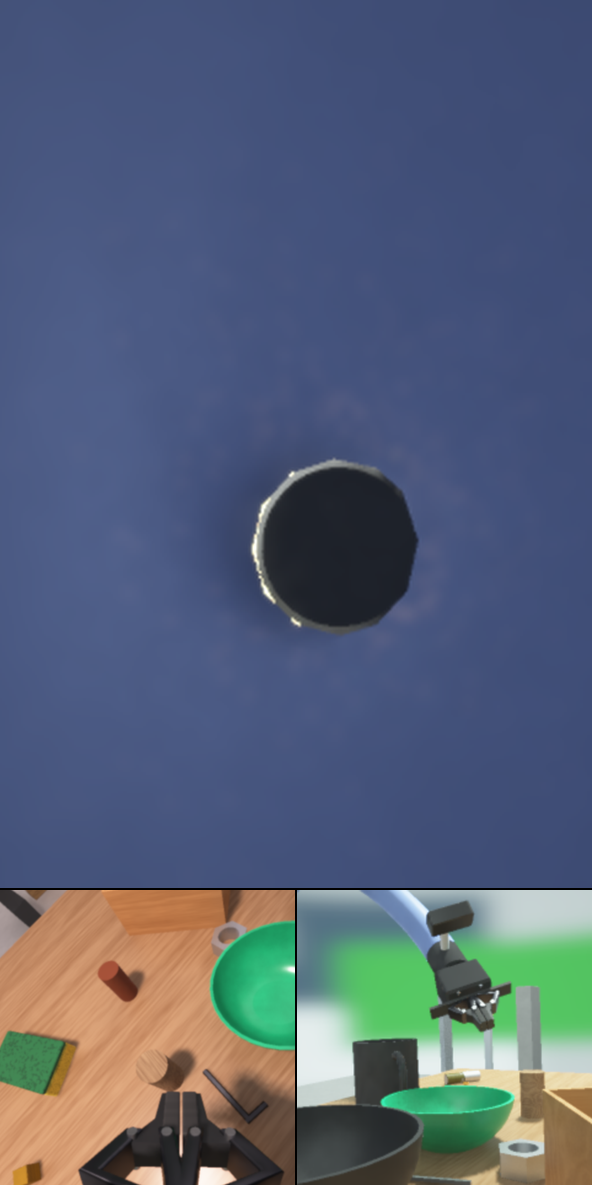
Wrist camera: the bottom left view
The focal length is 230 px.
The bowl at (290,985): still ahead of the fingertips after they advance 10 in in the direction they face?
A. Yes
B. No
B
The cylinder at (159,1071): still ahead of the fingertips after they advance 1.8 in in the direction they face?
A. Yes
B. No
A
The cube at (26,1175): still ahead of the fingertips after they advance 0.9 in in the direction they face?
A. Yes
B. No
A
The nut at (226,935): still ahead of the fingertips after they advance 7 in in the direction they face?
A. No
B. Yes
B
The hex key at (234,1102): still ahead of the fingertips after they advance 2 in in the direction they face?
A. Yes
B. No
A
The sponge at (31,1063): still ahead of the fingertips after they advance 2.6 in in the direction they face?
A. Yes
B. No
A
